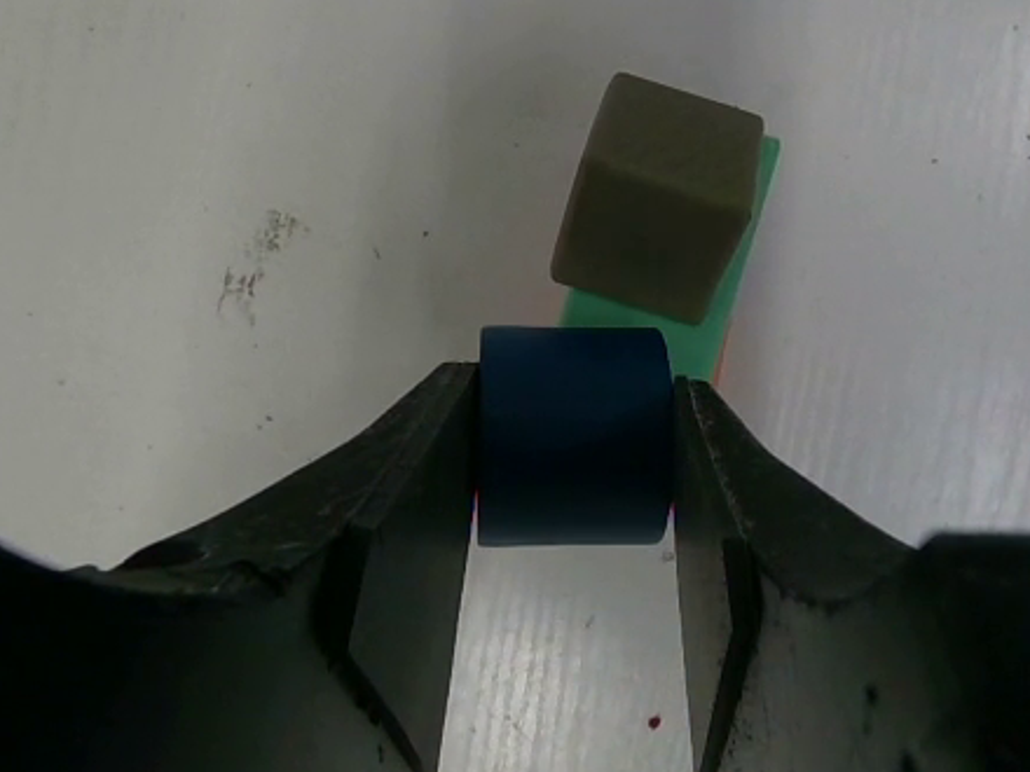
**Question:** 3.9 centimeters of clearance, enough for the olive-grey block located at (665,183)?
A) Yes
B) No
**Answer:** A) Yes

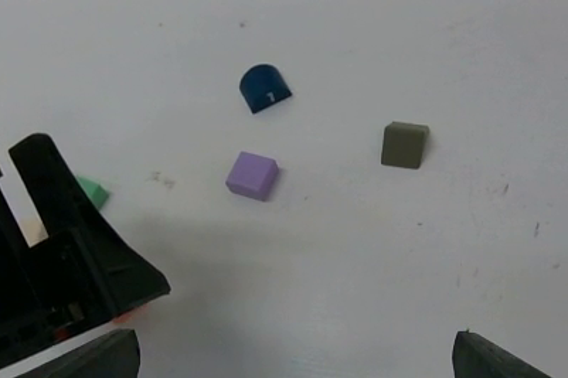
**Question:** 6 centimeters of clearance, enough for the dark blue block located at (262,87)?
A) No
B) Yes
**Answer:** B) Yes

